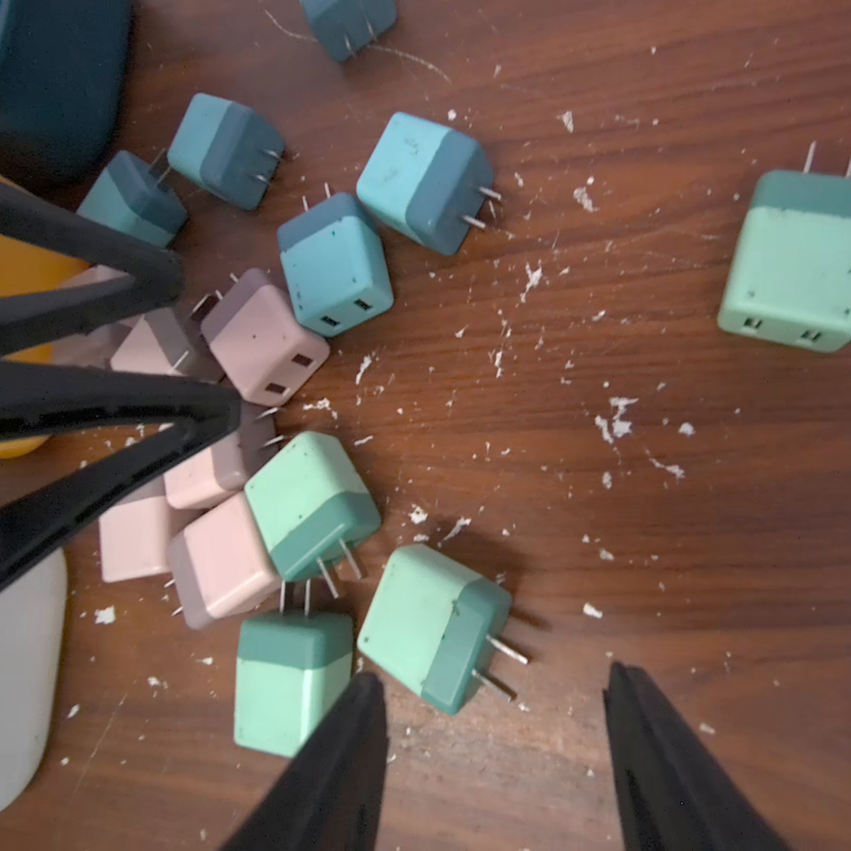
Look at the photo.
Once the image is turned upside down by a half-turn rotation, is the teal-blue plug @ [333, 261] on the left or right of the teal plug @ [815, 235]? Answer in JSON.
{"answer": "right"}
If a sheet slid horizontally across the camera's lens and covered the teal-blue plug @ [333, 261] before the teal plug @ [815, 235], which side did it come in from, left or right? Answer in JSON.
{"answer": "left"}
